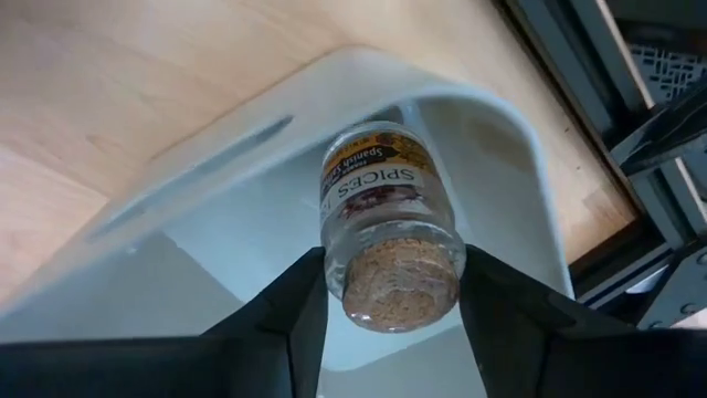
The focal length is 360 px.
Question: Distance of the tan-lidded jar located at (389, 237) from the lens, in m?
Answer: Its depth is about 0.087 m.

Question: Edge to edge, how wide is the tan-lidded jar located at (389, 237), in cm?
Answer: About 3.6 cm across.

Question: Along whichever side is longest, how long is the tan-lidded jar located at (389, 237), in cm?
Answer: Roughly 6.5 cm.

